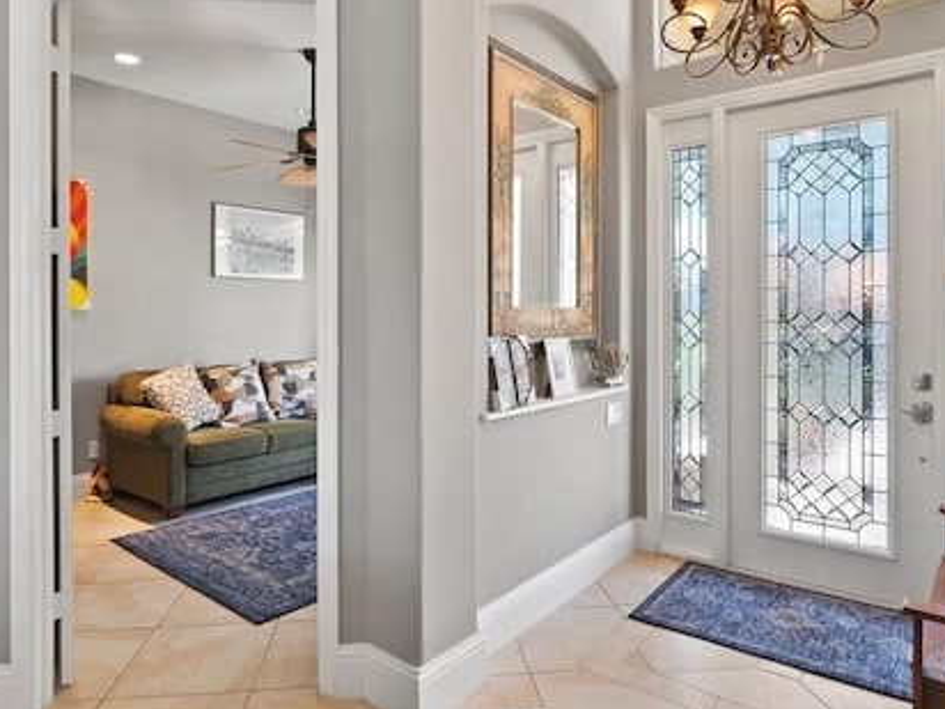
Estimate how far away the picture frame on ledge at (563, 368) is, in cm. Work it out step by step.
Opposite edges: (556, 337), (565, 397)
Actual size ≈ 29.1 cm
Size in the image = √((565 − 556)² + (397 − 337)²) = 61 px
Focal length ≈ 650 px
Distance from the camera = focal length × actual size / size in the image = 650 × 29.1 / 61 = 310.1 cm
